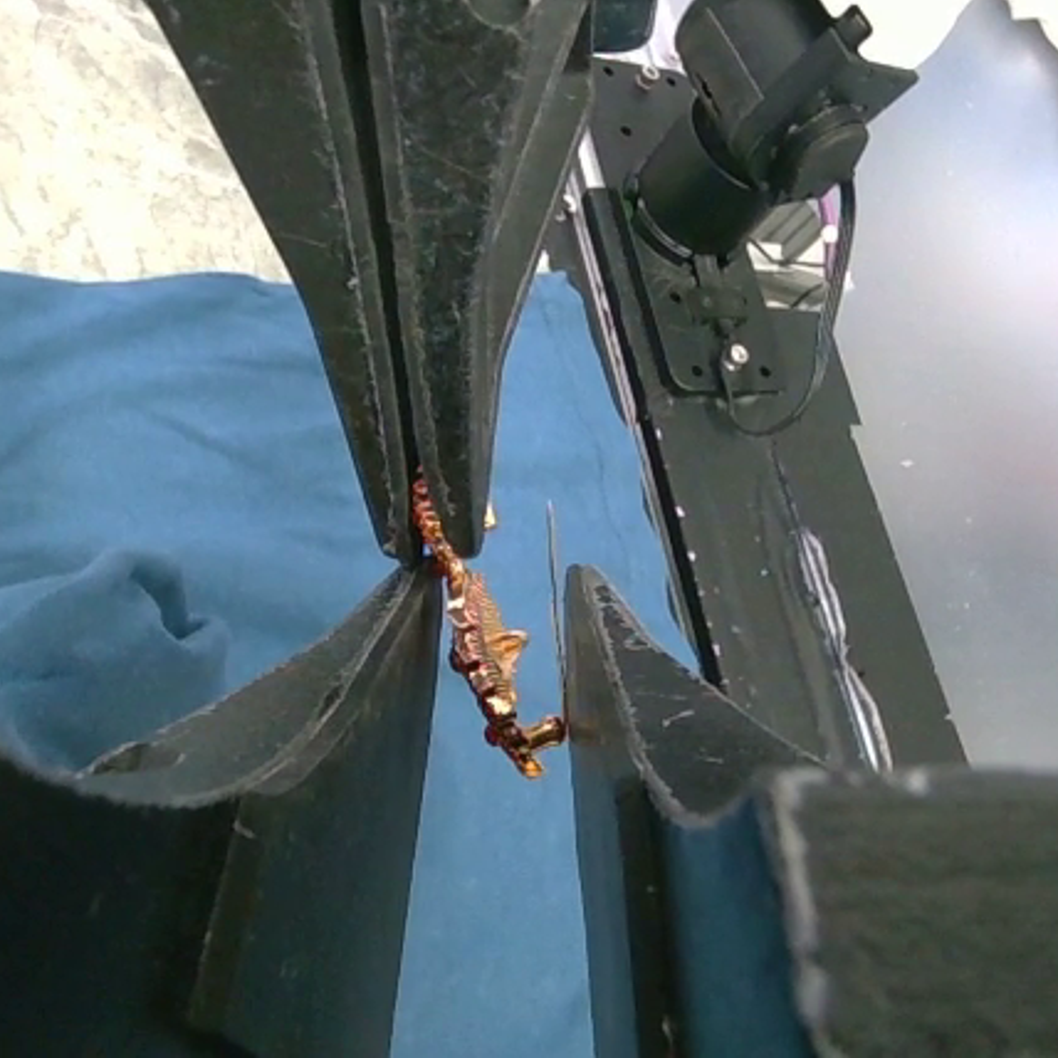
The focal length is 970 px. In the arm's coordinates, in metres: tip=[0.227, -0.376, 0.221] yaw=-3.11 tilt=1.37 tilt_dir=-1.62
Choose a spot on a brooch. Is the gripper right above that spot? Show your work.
Brooch: pixel (480, 643)
Going straight down, the gripper lands at: (299, 786)
Error right in the image: about -0.008 m (measured in the arm's xy plane; from this camera angle, the point appears right of the landing spot)
Error up in the image: about -0.015 m (measured in the arm's xy plane; from this camera angle, the point appears above the landing spot)
Image right, in the arm's axes = (cos(yaw), sin(yaw)) = (cos(-3.11), sin(-3.11)) = (-1.000, -0.032)
Image up, in the arm's axes = (-sin(yaw), cos(yaw)) = (0.032, -1.000)
Move = error right * image right + error up * image up = -0.008 * (-1.000, -0.032) + (-0.015) * (0.032, -1.000) = (0.008, 0.015) m
Goal = tip + move = (0.227, -0.376) + (0.008, 0.015) = (0.235, -0.361) m
Length of the move = sqrt(0.008^2 + 0.015^2) = 0.017 m
Lined up (within 0.02 m)? 0.017 < 0.02, so yes
